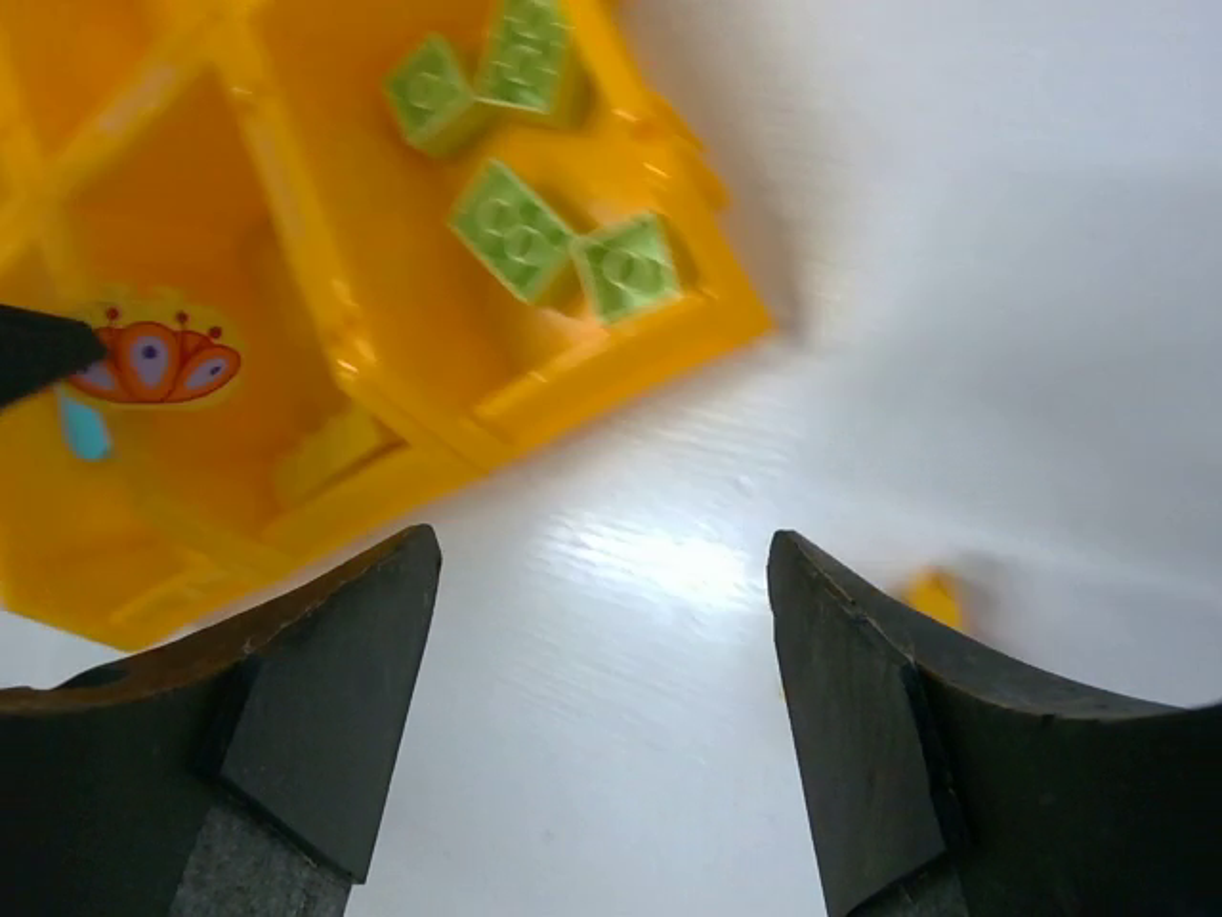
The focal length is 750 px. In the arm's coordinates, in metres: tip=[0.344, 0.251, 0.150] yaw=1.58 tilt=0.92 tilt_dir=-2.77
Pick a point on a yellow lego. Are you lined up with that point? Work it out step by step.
Yellow lego: at (335, 453)
Where the gripper would land if it went straight down: (772, 494)
Error right in the picture ≈ -0.169 m
Error up in the picture ≈ 0.014 m
Picture right, in the arm's axes = (cos(yaw), sin(yaw)) = (cos(1.58), sin(1.58)) = (-0.009, 1.000)
Picture up, in the arm's axes = (-sin(yaw), cos(yaw)) = (-1.000, -0.009)
Move = error right * picture right + error up * picture up = -0.169 * (-0.009, 1.000) + 0.014 * (-1.000, -0.009) = (-0.012, -0.169) m
New position = tip + move = (0.344, 0.251) + (-0.012, -0.169) = (0.332, 0.082) m
Length of the move = sqrt((-0.012)^2 + (-0.169)^2) = 0.169 m
Lined up (within 0.02 m)? 0.169 >= 0.02, so no
